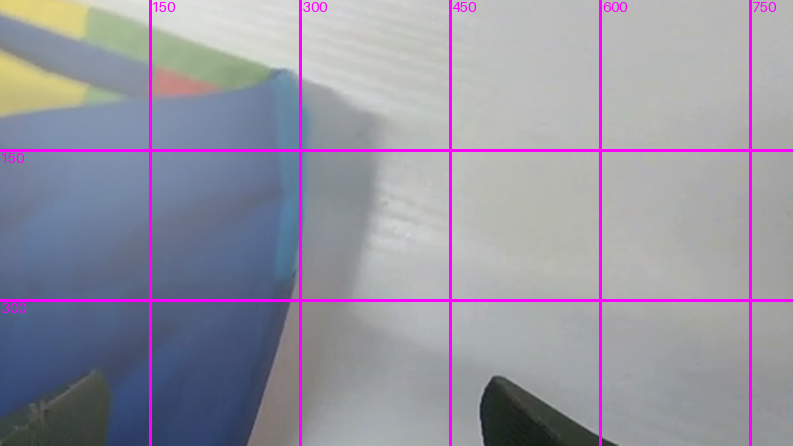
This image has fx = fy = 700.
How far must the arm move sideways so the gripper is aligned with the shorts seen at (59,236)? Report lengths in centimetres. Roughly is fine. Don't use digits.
Left: seven centimetres

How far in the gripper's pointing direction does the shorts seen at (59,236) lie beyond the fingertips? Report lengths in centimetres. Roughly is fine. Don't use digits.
Seven centimetres

